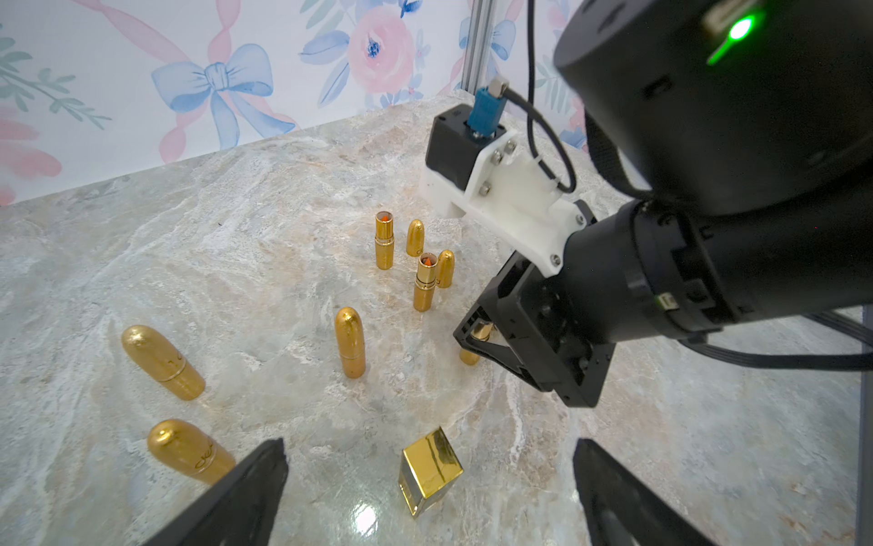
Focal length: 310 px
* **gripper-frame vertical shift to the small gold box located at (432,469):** 5.6 cm down
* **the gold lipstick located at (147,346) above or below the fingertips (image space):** above
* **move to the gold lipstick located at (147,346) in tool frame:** 16.9 cm left; 2.8 cm down; 8.3 cm forward
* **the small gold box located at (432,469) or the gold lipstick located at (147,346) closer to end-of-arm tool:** small gold box
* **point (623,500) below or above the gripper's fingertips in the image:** below
